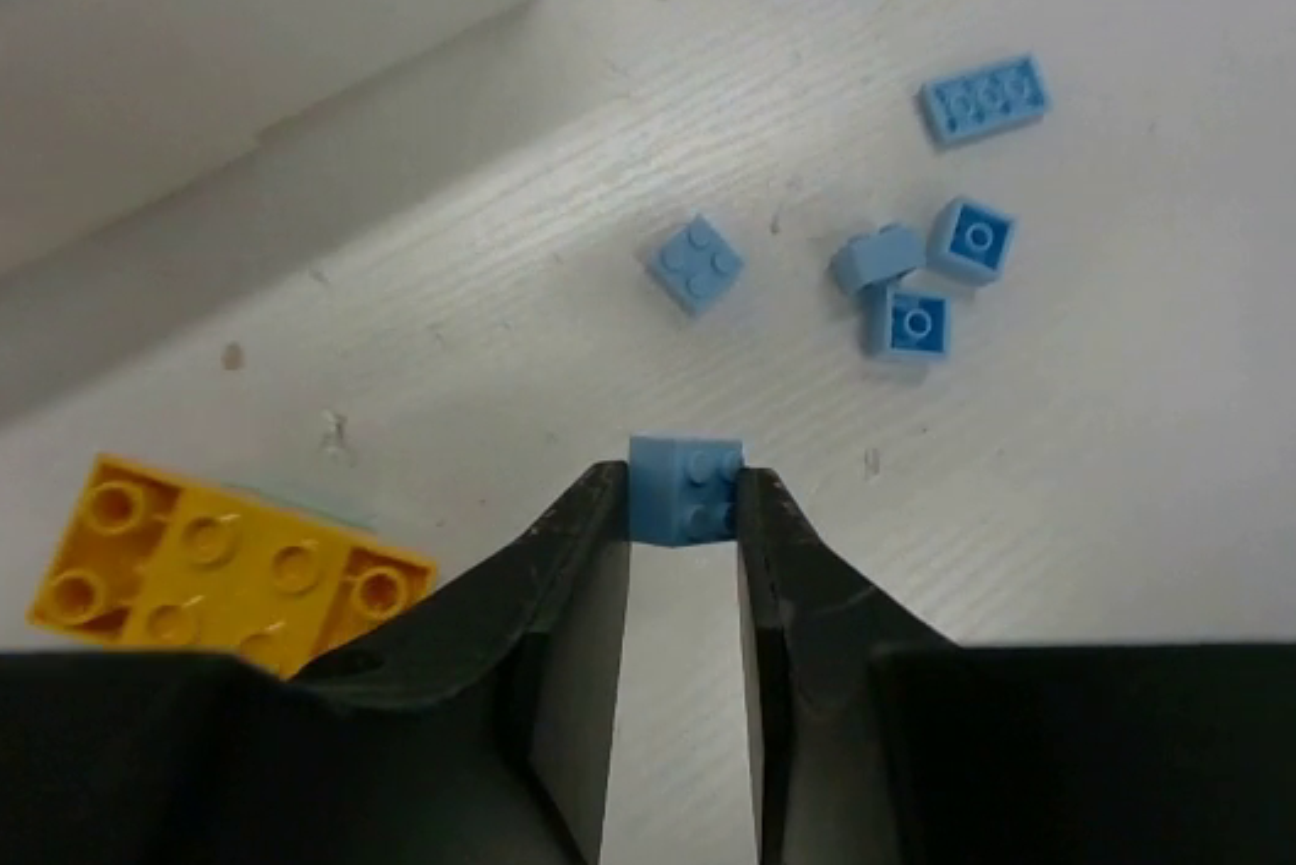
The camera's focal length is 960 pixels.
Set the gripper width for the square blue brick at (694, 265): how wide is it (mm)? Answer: 17 mm
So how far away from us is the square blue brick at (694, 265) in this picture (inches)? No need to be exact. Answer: 9 in
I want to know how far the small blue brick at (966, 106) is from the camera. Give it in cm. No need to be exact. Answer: 24 cm
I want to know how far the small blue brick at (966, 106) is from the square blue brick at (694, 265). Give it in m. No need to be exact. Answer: 0.08 m
